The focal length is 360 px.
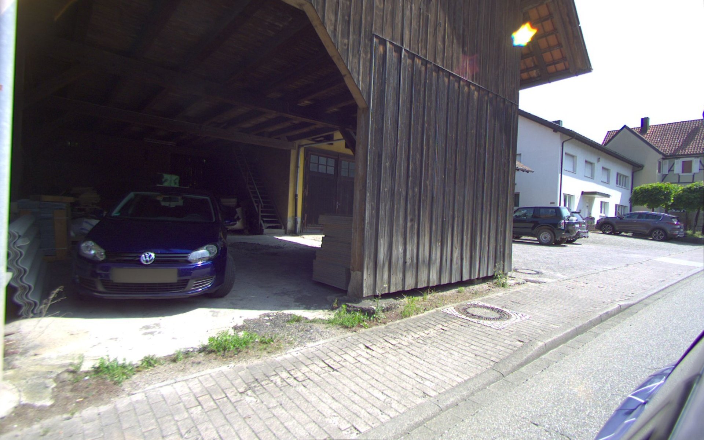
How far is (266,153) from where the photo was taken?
52.8ft

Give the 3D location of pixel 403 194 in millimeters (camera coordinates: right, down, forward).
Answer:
(837, -310, 5391)

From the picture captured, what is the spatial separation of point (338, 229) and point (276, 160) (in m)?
10.3

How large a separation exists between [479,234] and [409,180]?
218 centimetres

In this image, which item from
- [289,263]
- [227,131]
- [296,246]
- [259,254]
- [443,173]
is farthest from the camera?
[227,131]

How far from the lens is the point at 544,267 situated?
9.75 meters

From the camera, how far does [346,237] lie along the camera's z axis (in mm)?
5578

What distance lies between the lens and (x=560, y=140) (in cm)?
2539

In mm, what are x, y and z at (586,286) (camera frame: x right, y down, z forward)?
(4896, 1397, 7451)

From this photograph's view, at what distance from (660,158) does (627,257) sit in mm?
30563

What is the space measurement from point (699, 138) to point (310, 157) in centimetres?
4092

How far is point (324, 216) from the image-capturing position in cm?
599

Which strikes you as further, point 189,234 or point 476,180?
point 476,180

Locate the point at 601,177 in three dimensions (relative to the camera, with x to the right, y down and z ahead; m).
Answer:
(21.26, -3.10, 30.46)

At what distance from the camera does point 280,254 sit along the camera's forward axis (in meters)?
9.21

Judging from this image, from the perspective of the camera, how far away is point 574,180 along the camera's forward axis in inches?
1051

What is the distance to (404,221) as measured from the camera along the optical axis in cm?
546

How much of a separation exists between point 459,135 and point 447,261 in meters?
2.09

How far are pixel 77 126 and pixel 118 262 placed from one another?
14.1 m

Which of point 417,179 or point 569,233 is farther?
point 569,233

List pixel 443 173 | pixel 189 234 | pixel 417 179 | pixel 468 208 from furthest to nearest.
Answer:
1. pixel 468 208
2. pixel 443 173
3. pixel 417 179
4. pixel 189 234

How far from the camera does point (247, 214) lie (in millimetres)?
15509

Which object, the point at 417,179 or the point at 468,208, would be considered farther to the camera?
the point at 468,208
